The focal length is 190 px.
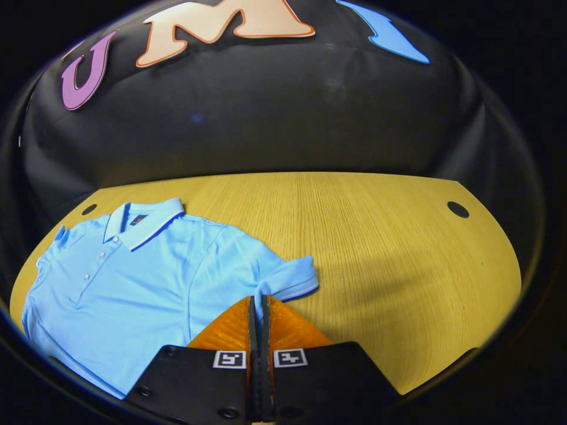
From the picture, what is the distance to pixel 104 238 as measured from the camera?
216 mm

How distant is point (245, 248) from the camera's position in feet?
0.70

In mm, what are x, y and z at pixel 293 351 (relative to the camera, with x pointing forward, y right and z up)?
(62, 7, -69)

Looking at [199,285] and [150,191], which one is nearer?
[199,285]

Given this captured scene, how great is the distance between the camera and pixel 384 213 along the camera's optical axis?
27.7 cm

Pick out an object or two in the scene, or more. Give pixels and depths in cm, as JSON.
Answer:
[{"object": "sleeve", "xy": [288, 277], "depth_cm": 16.4}, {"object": "wooden desk", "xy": [383, 236], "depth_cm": 23.4}, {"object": "light blue polo shirt", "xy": [140, 277], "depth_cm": 16.8}]

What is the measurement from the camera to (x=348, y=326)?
13.4cm

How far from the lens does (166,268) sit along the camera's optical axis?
0.19m

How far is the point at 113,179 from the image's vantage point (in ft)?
1.27

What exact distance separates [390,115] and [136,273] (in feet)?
1.80

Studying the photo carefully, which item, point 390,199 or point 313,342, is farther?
point 390,199

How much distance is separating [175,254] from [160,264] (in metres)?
0.03

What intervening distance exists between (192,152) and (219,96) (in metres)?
0.16

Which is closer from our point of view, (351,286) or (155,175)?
(351,286)

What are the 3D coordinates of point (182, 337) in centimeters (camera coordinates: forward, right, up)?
(11.3, -8.4, -12.6)

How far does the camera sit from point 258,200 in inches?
12.45

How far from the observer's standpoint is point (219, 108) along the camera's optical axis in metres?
0.31

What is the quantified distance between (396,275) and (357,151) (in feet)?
1.01
